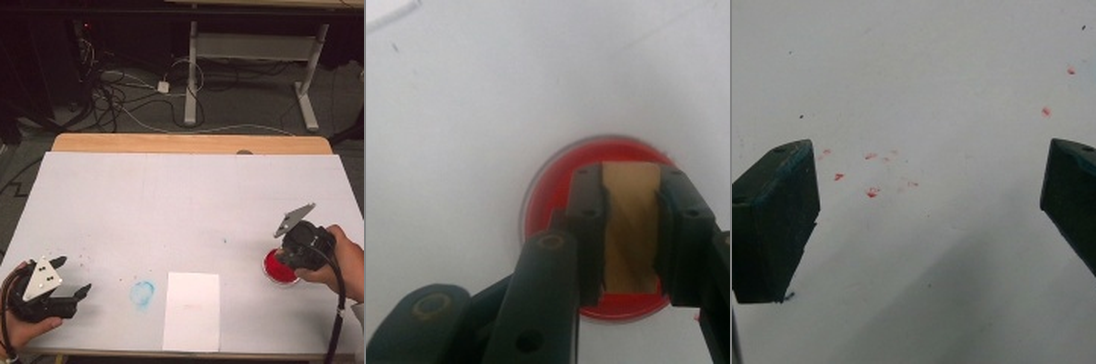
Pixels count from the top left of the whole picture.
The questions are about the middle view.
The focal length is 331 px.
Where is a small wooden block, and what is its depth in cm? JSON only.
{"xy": [630, 228], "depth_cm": 9.4}
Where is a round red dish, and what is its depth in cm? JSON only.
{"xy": [545, 199], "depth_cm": 13.8}
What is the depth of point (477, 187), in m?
0.146
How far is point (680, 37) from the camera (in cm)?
16.7
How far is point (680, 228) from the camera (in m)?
0.077
